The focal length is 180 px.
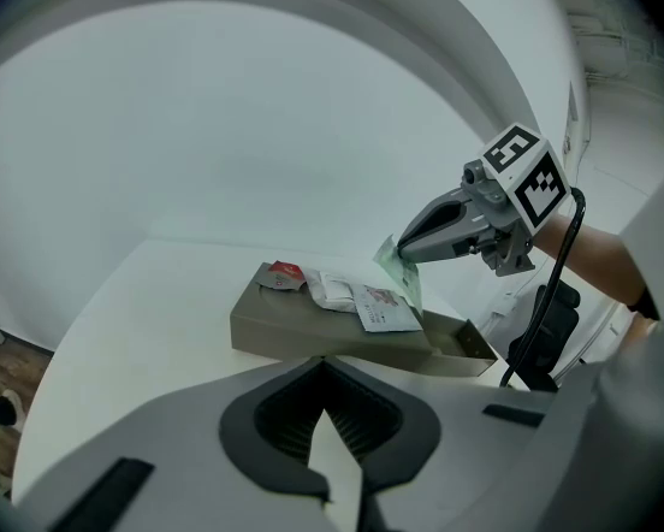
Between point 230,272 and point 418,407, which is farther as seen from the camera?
point 230,272

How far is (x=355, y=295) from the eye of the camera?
24.4 cm

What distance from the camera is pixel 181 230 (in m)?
0.352

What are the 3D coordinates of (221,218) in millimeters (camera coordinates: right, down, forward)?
(-259, -114, 380)

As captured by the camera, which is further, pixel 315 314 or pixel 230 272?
pixel 230 272

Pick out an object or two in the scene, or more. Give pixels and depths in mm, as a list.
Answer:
- white packet [386,311]: 241 mm
- tray [298,329]: 184 mm
- green packet [399,275]: 200 mm
- red packet [285,277]: 248 mm

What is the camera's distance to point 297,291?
238mm

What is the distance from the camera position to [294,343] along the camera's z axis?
0.627 ft

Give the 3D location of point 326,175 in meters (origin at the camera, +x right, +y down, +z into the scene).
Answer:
(-0.012, -0.223, 0.419)

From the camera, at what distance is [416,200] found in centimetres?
54.9

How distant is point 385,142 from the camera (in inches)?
16.61

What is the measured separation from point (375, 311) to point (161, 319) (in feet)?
0.975

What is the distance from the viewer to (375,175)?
1.513 ft

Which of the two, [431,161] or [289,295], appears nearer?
[289,295]

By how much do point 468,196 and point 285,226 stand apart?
0.389 meters

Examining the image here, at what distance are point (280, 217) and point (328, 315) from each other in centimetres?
31.0

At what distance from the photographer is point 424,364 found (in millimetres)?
225

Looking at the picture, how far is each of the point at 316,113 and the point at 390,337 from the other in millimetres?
458
